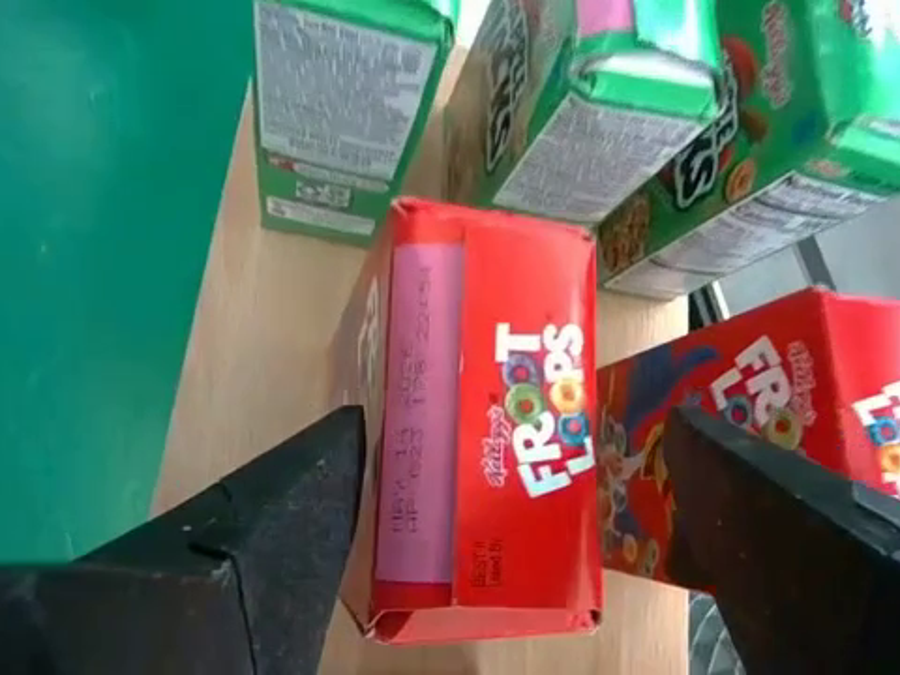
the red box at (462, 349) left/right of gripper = left
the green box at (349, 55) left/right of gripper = left
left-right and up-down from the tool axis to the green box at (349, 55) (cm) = 3.6 left and 6.6 up
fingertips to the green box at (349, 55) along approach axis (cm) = 4.4
